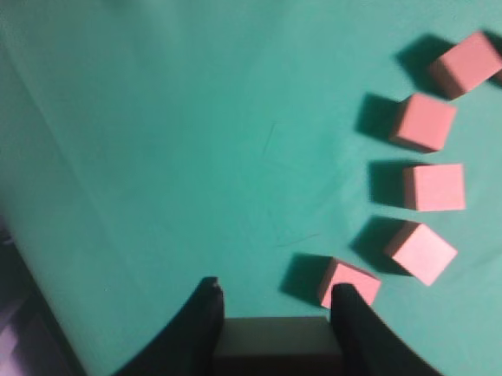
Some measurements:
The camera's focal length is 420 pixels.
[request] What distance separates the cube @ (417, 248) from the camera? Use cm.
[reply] 27.5 centimeters
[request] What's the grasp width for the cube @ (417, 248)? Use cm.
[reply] 3.7 centimeters
